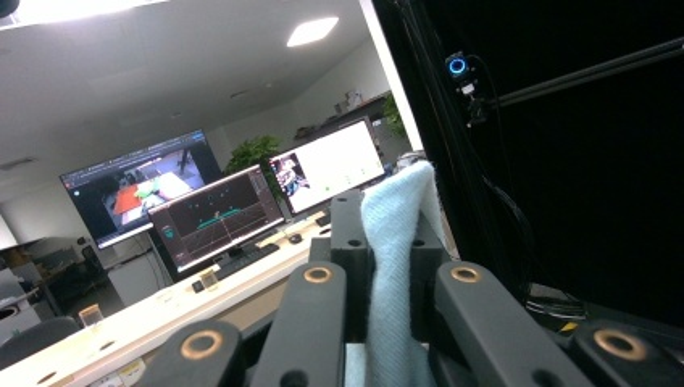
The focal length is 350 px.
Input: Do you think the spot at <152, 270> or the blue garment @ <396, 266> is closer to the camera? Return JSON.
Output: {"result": "blue garment @ <396, 266>"}
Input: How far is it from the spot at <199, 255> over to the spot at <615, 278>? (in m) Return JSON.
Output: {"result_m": 1.81}
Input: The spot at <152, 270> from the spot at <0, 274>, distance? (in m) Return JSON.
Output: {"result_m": 1.73}
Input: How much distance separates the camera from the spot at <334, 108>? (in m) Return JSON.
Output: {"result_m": 7.22}
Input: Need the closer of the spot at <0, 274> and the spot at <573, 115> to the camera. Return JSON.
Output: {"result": "spot at <573, 115>"}
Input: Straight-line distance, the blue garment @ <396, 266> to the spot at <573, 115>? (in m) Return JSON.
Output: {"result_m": 1.31}
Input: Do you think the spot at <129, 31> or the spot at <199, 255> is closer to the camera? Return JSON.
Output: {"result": "spot at <199, 255>"}
